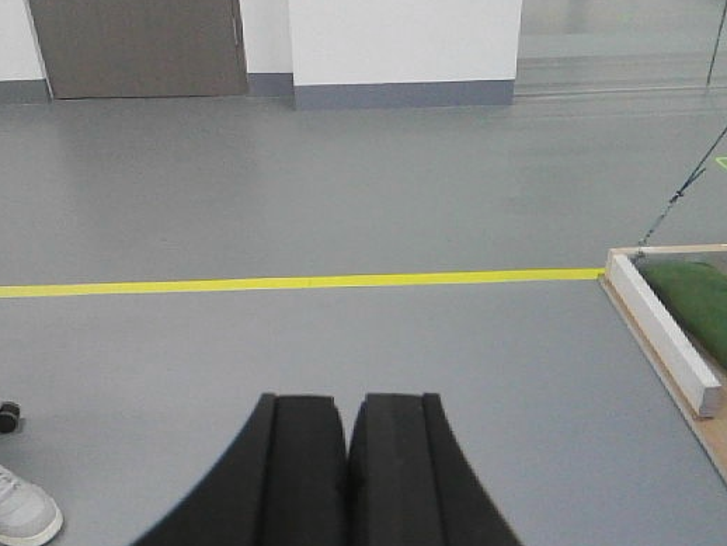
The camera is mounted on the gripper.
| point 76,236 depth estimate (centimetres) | 208.1 |
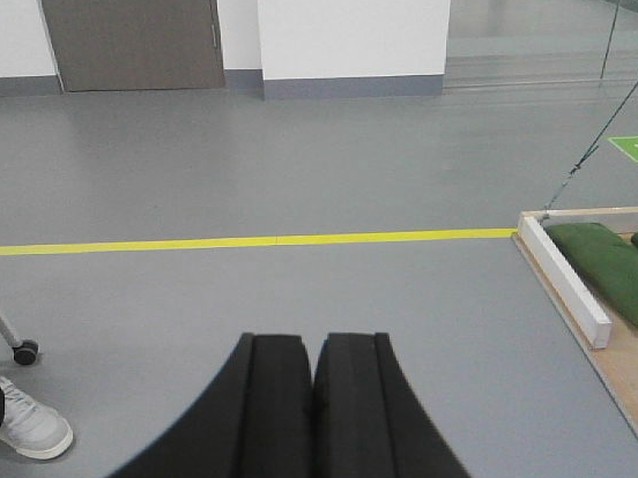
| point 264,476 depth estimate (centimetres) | 8.9 |
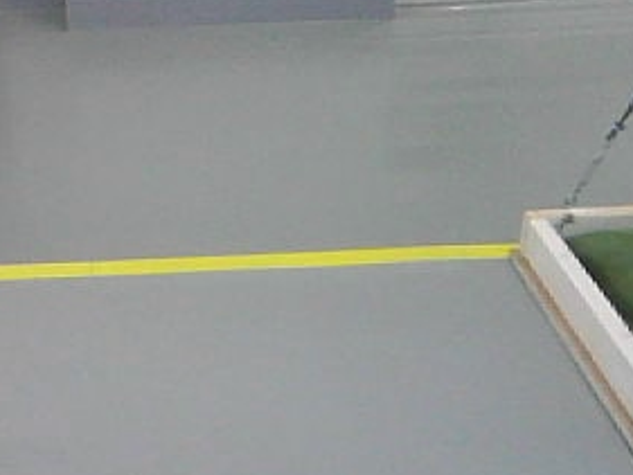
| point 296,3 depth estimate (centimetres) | 323.6 |
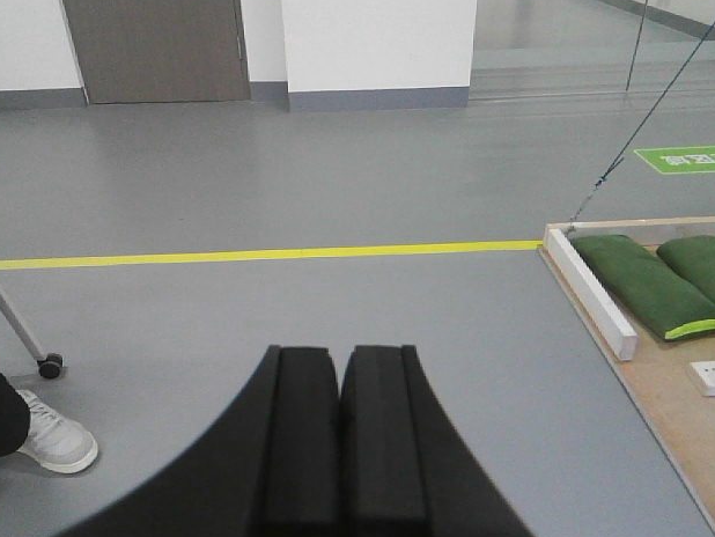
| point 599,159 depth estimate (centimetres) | 241.1 |
